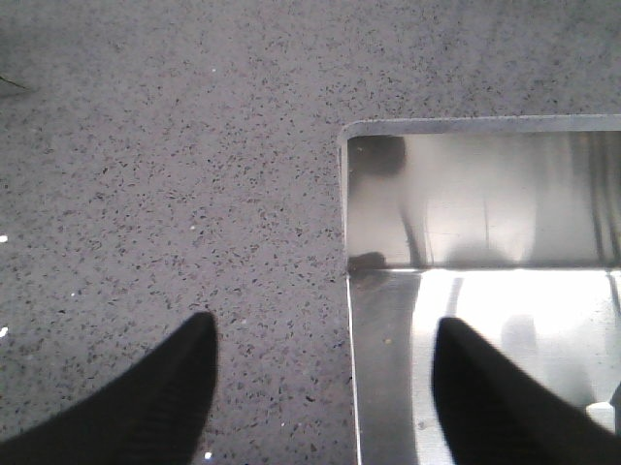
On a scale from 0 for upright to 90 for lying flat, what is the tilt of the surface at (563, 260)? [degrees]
14
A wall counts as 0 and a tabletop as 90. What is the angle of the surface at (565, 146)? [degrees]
14
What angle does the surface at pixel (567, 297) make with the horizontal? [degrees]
9
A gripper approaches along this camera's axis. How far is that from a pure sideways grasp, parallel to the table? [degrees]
60
